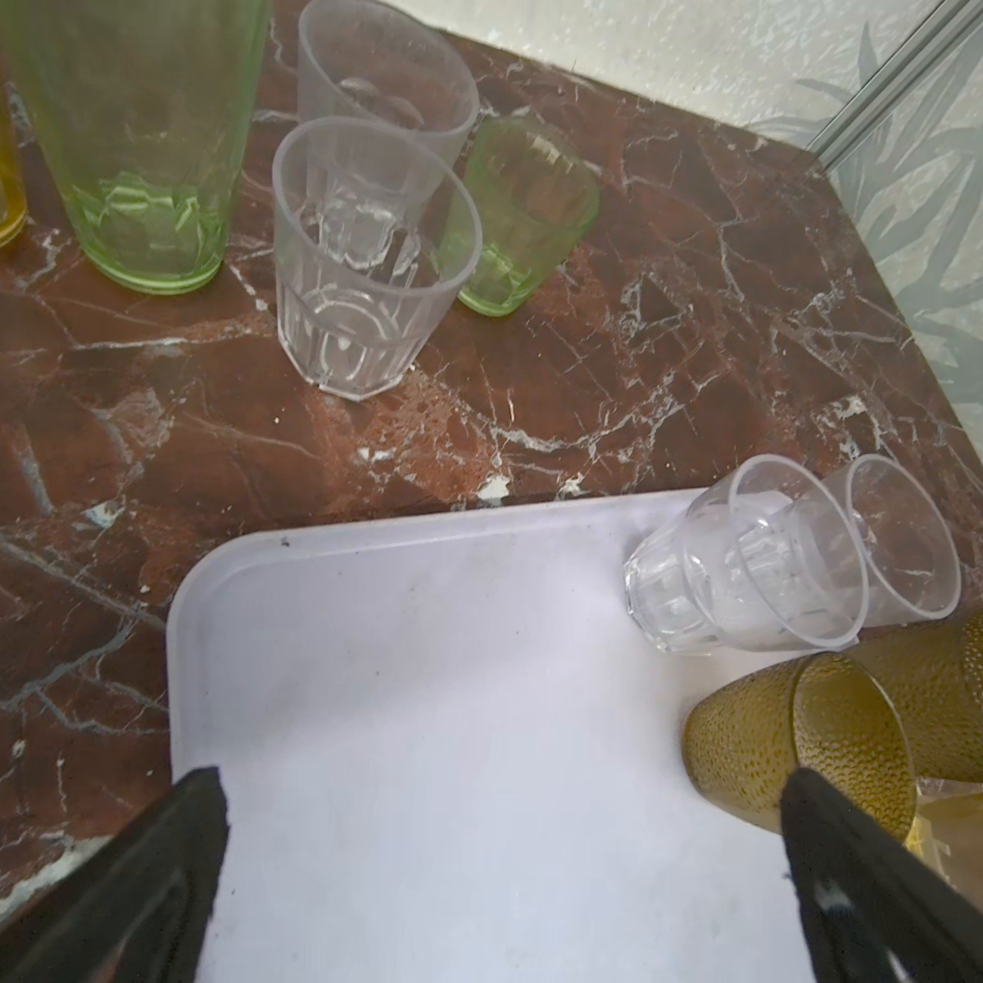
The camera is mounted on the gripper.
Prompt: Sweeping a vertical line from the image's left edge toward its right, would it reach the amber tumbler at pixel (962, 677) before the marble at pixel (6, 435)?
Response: No

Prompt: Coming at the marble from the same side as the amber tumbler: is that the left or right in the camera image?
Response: Right

